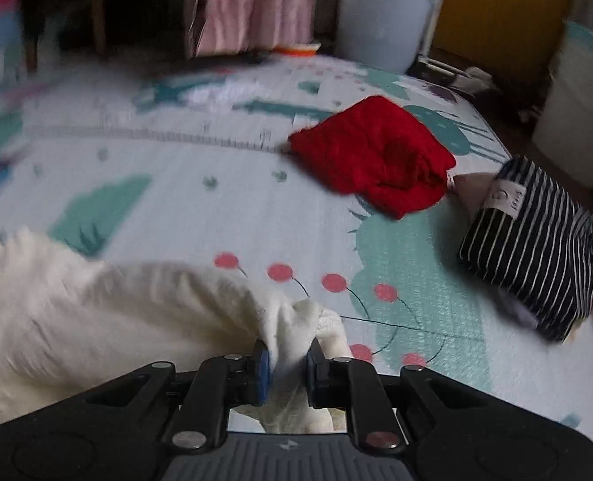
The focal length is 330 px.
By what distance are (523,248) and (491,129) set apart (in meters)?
0.60

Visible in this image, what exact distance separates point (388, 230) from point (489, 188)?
14.7cm

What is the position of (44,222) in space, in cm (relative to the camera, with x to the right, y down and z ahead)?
(-28.9, -2.8, 30.4)

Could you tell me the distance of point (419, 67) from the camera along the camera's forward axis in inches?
37.43

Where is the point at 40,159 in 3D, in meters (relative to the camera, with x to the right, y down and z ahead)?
(-0.396, -0.138, 0.396)

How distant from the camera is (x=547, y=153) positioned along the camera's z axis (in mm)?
768

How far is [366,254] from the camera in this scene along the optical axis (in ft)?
1.08

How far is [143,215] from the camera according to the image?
1.081ft

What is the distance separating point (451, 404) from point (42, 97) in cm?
95.9

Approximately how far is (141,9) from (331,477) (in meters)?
1.42

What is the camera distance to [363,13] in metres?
0.83

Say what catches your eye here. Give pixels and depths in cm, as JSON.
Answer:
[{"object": "mat", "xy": [224, 215], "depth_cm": 34.4}]

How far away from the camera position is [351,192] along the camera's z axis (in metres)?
0.39

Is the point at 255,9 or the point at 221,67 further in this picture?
the point at 221,67

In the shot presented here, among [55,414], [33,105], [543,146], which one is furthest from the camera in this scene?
[543,146]

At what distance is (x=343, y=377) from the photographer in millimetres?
90

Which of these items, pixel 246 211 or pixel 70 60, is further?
pixel 70 60

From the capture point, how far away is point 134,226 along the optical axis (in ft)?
1.03
